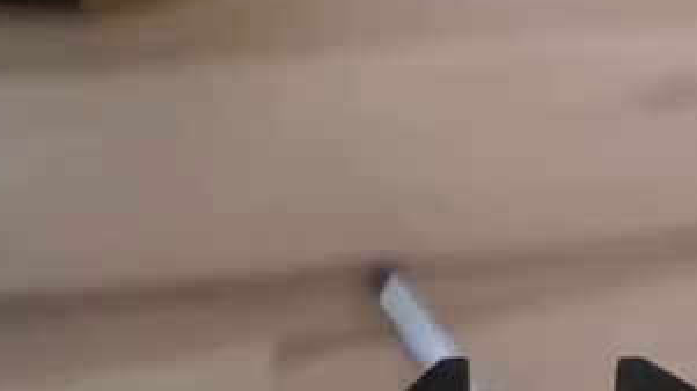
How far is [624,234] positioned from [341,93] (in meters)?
0.074

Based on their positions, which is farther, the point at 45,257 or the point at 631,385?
the point at 45,257

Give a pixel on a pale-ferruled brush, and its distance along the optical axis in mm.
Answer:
[424, 334], 160 mm

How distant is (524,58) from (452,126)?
0.027 metres

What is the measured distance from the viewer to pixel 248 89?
0.597 ft

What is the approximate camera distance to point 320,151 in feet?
0.578

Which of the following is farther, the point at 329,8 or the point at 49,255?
the point at 329,8

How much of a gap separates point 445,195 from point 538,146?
2.7cm

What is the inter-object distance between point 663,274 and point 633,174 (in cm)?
2.6

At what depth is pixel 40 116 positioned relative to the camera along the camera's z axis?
0.178m

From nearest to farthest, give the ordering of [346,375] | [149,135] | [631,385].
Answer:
1. [631,385]
2. [346,375]
3. [149,135]

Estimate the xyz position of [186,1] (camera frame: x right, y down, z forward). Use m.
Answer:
(-0.037, -0.045, 0.191)

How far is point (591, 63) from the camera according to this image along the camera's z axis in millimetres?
188

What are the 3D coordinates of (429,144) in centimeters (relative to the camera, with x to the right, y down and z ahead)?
(1.9, -1.2, 17.8)

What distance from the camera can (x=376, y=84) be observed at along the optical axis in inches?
7.23

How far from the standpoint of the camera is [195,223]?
0.553 feet

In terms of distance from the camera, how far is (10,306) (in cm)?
16.1

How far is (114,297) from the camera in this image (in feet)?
0.532
